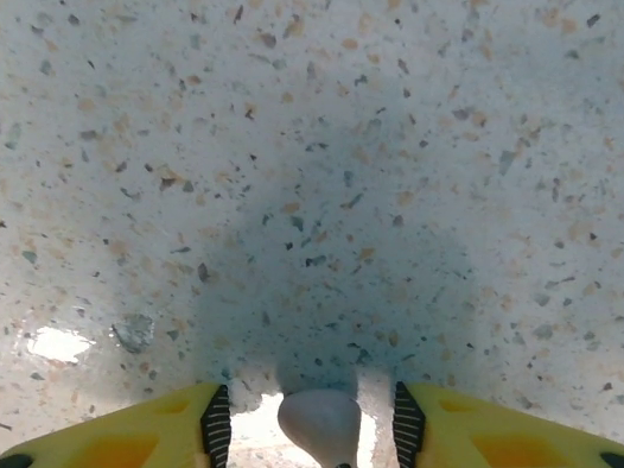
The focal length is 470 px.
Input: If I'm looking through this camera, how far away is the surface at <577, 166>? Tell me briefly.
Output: About 8.6 centimeters.
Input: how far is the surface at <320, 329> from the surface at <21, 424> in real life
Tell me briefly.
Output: Approximately 7.0 centimeters.
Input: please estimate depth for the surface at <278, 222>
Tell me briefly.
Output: 8.9 centimeters or so.
